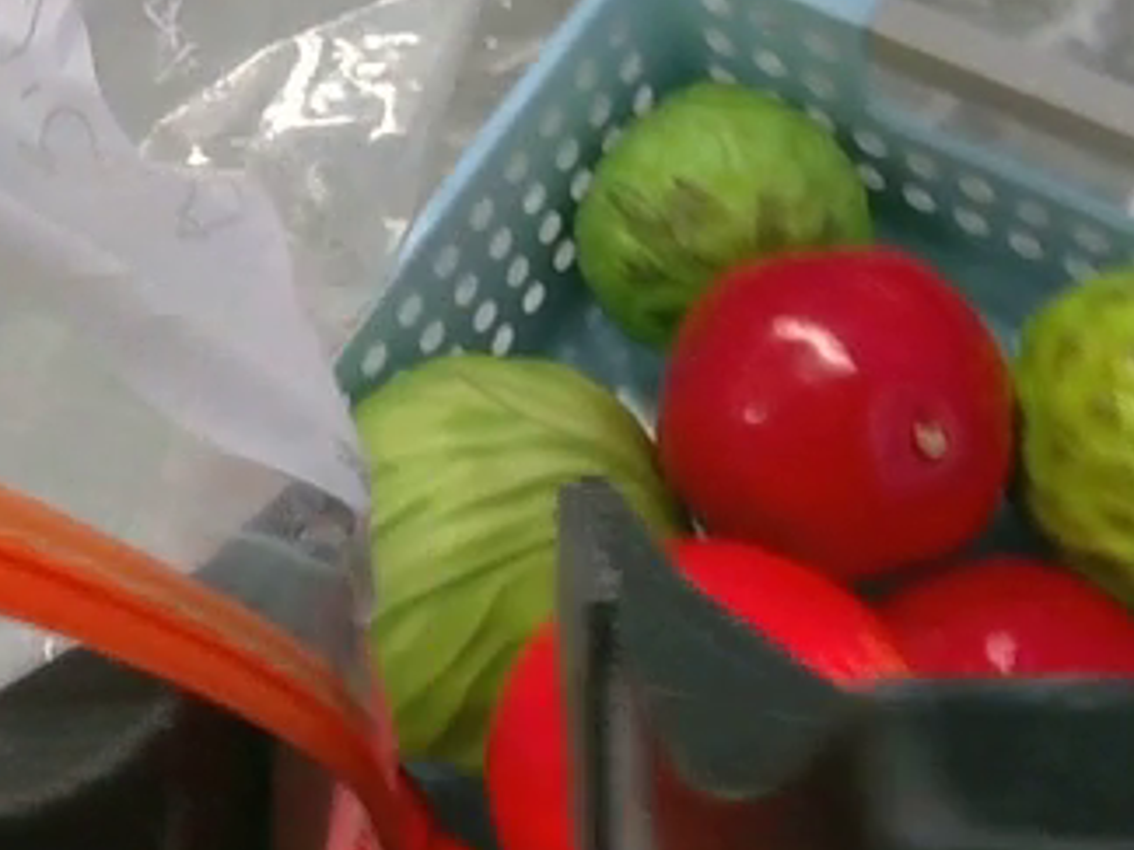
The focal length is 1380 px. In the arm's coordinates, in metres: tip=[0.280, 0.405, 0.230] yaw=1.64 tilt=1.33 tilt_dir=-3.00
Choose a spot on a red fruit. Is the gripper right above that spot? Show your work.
Red fruit: at (838, 393)
Spot straight below the gripper: (739, 762)
Gap right in the image ≈ 0.035 m
Gap up in the image ≈ 0.058 m
Image right, in the arm's axes = (cos(yaw), sin(yaw)) = (cos(1.64), sin(1.64)) = (-0.069, 0.998)
Image up, in the arm's axes = (-sin(yaw), cos(yaw)) = (-0.998, -0.069)
Move = gap right × image right + gap up × image up = 0.035 × (-0.069, 0.998) + 0.058 × (-0.998, -0.069) = (-0.060, 0.031) m
Goal = tip + move = (0.280, 0.405) + (-0.060, 0.031) = (0.220, 0.436) m
Length of the move = √((-0.060)² + 0.031²) = 0.068 m
Lined up (within 0.02 m)? 0.068 ≥ 0.02, so no
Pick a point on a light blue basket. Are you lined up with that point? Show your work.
Light blue basket: at (1023, 169)
Spot straight below the gripper: (739, 762)
Gap right in the image ≈ 0.081 m
Gap up in the image ≈ 0.124 m
Image right, in the arm's axes = (cos(yaw), sin(yaw)) = (cos(1.64), sin(1.64)) = (-0.069, 0.998)
Image up, in the arm's axes = (-sin(yaw), cos(yaw)) = (-0.998, -0.069)
Move = gap right × image right + gap up × image up = 0.081 × (-0.069, 0.998) + 0.124 × (-0.998, -0.069) = (-0.129, 0.072) m
Goal = tip + move = (0.280, 0.405) + (-0.129, 0.072) = (0.151, 0.477) m
Length of the move = √((-0.129)² + 0.072²) = 0.148 m
Lined up (within 0.02 m)? 0.148 ≥ 0.02, so no
